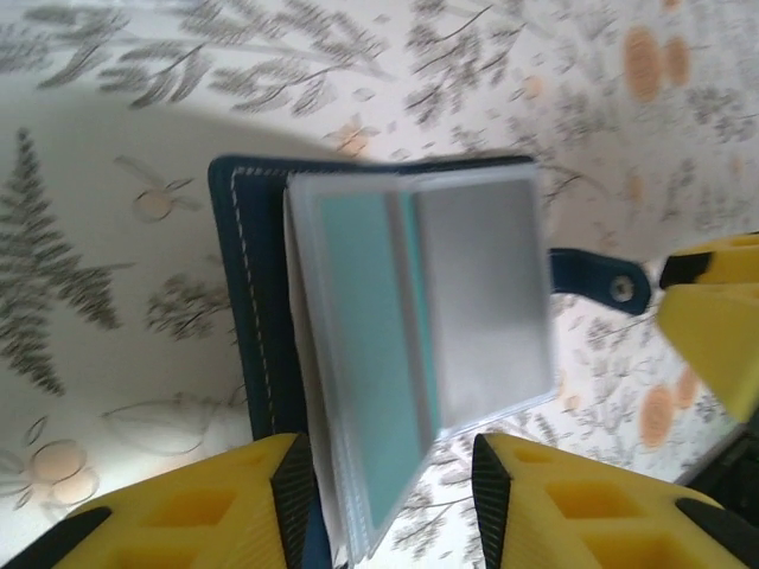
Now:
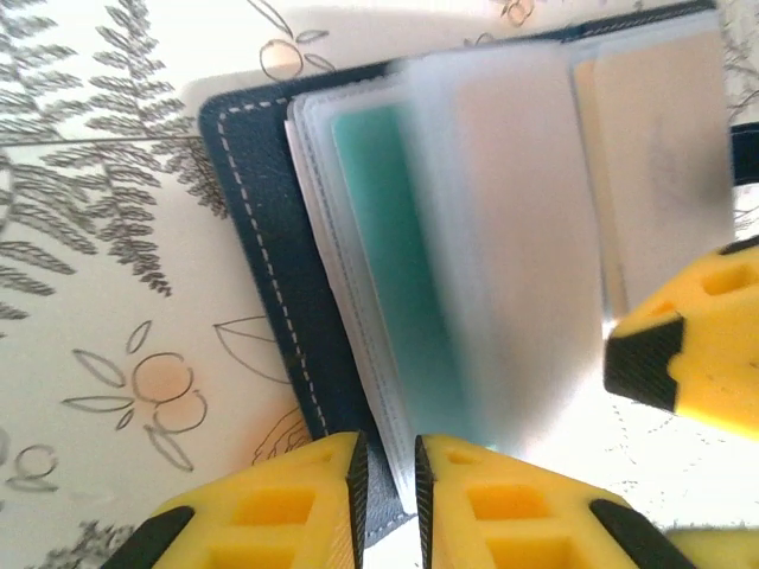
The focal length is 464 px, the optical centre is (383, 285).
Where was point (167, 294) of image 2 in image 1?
[61, 394]
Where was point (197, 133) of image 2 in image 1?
[85, 267]
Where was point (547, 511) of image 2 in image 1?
on the gripper
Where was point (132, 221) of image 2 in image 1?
[29, 339]
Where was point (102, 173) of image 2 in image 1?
[4, 304]
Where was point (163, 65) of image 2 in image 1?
[54, 219]
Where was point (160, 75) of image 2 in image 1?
[52, 226]
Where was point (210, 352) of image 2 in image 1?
[100, 436]
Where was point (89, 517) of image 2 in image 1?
out of view
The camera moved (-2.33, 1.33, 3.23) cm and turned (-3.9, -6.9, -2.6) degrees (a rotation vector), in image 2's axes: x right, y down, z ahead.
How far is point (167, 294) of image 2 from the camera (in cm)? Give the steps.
Match in image 1: (61, 394)
Lens distortion: small
Corrected for the turn = (61, 394) rotated by (3.9, 6.9, 2.6) degrees = (137, 342)
Parallax in y = 342 - 294 = 48 px
Pixels from centre = 342 - 285 = 57 px
Depth = (focal length * move down - pixels from centre * move ahead) / parallax = (464 * 1.33 - 57 * 3.23) / 48 = (617.12 - 184.11) / 48 = 433.01 / 48 = 9.0 cm
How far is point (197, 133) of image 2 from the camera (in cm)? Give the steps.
Match in image 1: (85, 267)
Lens distortion: small
Corrected for the turn = (85, 267) rotated by (3.9, 6.9, 2.6) degrees = (159, 226)
Parallax in y = 226 - 133 = 93 px
Pixels from centre = 226 - 285 = -59 px
Depth = (focal length * move down - pixels from centre * move ahead) / parallax = (464 * 1.33 - (-59) * 3.23) / 93 = (617.12 - (-190.57)) / 93 = 807.69 / 93 = 8.7 cm
